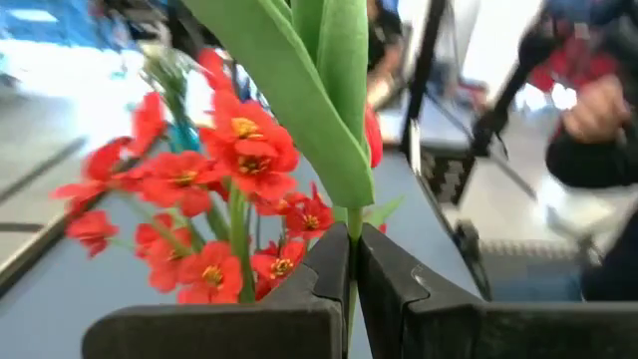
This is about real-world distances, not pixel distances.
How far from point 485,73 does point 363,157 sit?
526.0 cm

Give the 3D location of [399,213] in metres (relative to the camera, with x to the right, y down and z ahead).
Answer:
(0.173, 0.071, 0.728)

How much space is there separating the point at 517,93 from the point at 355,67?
94.9 cm

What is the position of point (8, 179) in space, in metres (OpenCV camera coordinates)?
(-1.982, -0.022, 2.019)

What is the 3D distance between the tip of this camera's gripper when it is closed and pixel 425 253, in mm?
560

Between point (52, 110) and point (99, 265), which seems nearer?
point (99, 265)

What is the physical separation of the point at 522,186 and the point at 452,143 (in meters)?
2.19

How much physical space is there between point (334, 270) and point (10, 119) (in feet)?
12.41

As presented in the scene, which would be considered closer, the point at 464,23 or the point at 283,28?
the point at 283,28

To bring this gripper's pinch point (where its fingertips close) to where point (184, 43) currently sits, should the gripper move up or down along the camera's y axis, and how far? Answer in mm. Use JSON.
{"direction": "up", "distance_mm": 182}

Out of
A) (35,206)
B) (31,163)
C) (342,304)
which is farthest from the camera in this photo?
(31,163)

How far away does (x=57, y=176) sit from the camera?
6.890 ft

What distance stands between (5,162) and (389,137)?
8.589 ft

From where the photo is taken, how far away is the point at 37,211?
1792 mm

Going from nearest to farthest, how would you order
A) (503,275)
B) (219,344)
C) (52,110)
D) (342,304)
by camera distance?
(219,344) < (342,304) < (503,275) < (52,110)

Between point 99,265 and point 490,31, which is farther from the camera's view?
point 490,31

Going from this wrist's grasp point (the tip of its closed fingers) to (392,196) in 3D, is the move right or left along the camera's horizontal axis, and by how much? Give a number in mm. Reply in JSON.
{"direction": "right", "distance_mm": 160}

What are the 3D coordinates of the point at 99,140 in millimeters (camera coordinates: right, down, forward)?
(-1788, -340, 2563)

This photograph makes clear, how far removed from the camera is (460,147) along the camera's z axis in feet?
3.33

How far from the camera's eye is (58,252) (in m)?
0.54

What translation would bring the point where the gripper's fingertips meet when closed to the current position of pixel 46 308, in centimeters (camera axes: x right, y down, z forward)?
(-39.9, 15.9, 34.0)

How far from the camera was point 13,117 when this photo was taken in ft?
8.98

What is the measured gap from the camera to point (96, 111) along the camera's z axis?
3.05 m

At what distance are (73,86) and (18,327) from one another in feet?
13.50

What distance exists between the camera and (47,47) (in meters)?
3.76

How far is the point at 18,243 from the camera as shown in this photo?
1577mm

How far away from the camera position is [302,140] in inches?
3.45
